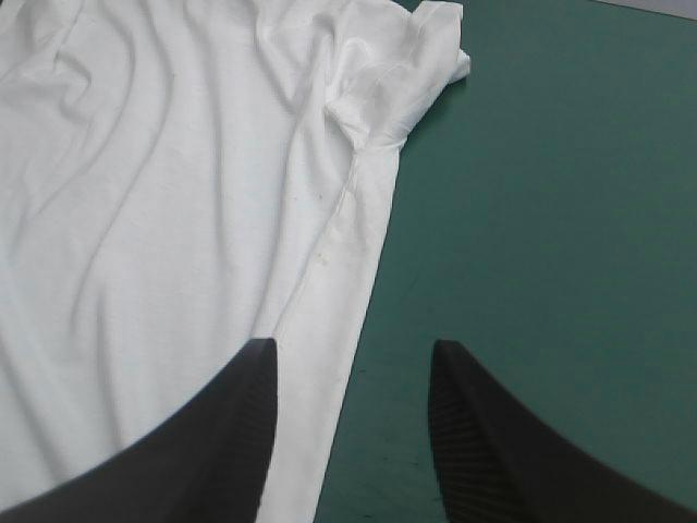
### What's the range from the camera to the spot at pixel (484, 175), in centimeters? Answer in a sentence.
The camera sees the spot at pixel (484, 175) at a depth of 47.2 cm.

### What's the range from the camera to the T-shirt located at (163, 163), in centimeters? Answer in a sentence.
The camera sees the T-shirt located at (163, 163) at a depth of 48.6 cm.

### What's the range from the camera to the spot at pixel (677, 329), in centimeters? Answer in a sentence.
The camera sees the spot at pixel (677, 329) at a depth of 39.2 cm.

### What's the range from the camera to the spot at pixel (454, 331), in centimeters? Answer in a sentence.
The camera sees the spot at pixel (454, 331) at a depth of 39.6 cm.

### What's the range from the camera to the spot at pixel (274, 337), in centimeters? Answer in a sentence.
The camera sees the spot at pixel (274, 337) at a depth of 38.3 cm.

### What's the range from the camera to the spot at pixel (264, 235), in centimeters? Answer in a sentence.
The camera sees the spot at pixel (264, 235) at a depth of 44.2 cm.

### In the actual world, the T-shirt located at (163, 163) is how far from the spot at pixel (576, 99), in centimeters? Answer in a sentence.
The straight-line distance between the T-shirt located at (163, 163) and the spot at pixel (576, 99) is 39.1 cm.

